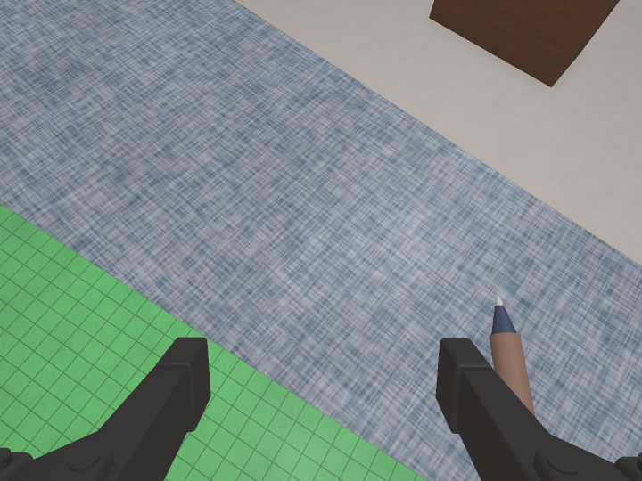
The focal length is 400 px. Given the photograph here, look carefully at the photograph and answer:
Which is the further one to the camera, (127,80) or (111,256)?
(127,80)

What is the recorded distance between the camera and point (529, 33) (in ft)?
4.140

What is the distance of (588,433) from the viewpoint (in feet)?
0.567

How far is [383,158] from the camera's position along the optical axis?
23.1 cm

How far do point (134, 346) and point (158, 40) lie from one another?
0.202 metres

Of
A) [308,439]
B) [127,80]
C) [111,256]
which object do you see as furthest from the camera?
[127,80]

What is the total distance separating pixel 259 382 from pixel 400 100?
1.259 metres

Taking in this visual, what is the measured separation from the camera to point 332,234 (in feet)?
0.683

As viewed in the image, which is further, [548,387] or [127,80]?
[127,80]

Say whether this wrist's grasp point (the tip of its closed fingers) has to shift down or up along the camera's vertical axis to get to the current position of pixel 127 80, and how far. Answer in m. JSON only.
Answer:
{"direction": "up", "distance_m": 0.137}

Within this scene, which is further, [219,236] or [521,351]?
[219,236]

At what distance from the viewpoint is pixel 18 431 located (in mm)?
162

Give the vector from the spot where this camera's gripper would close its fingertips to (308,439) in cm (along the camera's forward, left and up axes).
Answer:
(5.1, 0.6, -4.6)

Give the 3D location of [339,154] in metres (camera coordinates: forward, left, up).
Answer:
(0.230, -0.011, 0.050)

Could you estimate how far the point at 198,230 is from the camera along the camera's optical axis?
8.11 inches

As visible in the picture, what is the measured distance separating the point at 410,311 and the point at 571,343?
78mm

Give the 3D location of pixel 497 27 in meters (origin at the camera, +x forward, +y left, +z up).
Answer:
(1.316, -0.586, 0.711)

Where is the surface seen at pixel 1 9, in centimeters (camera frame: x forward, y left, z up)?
(27.0, 21.8, 15.8)

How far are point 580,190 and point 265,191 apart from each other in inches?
48.90

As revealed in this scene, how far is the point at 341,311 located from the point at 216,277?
64mm

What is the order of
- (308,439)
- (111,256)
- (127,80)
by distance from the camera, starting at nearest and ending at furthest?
(308,439), (111,256), (127,80)

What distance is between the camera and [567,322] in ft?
0.634

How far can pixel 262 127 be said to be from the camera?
0.236m

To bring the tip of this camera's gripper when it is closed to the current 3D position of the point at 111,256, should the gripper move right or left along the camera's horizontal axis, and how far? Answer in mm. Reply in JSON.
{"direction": "left", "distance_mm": 106}

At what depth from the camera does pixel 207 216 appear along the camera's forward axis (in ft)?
0.688

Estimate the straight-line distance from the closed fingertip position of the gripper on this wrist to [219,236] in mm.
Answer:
112

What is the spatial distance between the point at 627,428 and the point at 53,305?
265 mm
